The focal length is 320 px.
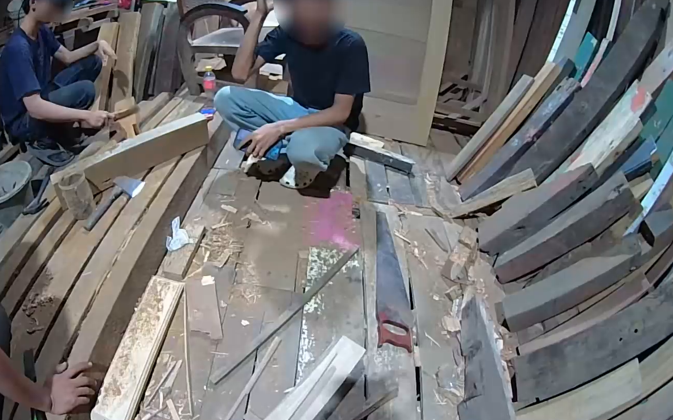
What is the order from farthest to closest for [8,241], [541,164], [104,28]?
1. [104,28]
2. [541,164]
3. [8,241]

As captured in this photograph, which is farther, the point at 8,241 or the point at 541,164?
the point at 541,164

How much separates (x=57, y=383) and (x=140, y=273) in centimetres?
41.6

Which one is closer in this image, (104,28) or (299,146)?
(299,146)

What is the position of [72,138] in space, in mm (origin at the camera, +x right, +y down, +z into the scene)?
(-1500, -410, 1330)

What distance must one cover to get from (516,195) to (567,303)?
462mm

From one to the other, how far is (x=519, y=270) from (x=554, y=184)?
32.5 centimetres

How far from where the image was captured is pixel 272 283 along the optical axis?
0.92m

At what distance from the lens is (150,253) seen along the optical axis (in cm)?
82.4

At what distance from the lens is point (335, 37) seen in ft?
3.17

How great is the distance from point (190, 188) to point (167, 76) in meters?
1.09

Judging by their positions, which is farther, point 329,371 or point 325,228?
point 325,228

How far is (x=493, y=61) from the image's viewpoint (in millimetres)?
1654

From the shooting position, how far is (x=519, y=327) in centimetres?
88.0

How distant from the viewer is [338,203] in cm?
123.1

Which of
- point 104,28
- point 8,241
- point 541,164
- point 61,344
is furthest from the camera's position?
point 104,28

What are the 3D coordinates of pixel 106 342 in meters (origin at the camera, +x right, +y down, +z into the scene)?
(-0.548, 0.340, 0.581)

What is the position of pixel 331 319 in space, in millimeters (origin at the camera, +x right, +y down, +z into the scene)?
(-6, 308, 864)

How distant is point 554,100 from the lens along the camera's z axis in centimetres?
107.8

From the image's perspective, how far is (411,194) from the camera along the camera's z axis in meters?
1.36

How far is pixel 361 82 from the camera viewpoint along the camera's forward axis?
1068mm

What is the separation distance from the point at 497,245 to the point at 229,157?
1.20m

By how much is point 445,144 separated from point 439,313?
1.13 metres
